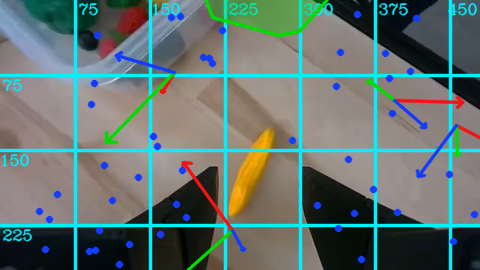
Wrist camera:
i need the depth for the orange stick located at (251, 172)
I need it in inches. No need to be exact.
Approx. 7 inches
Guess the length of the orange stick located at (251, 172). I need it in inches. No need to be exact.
Approx. 3 inches
